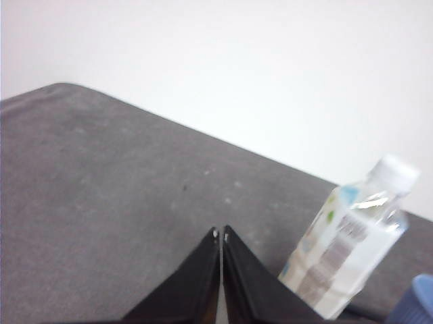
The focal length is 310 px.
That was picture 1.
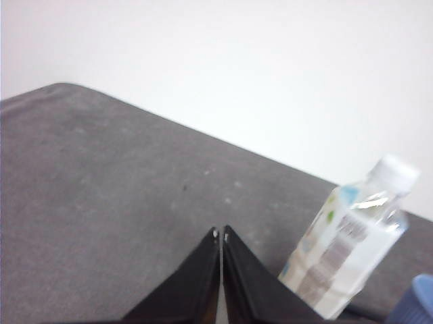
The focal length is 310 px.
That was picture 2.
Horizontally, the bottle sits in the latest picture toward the right.
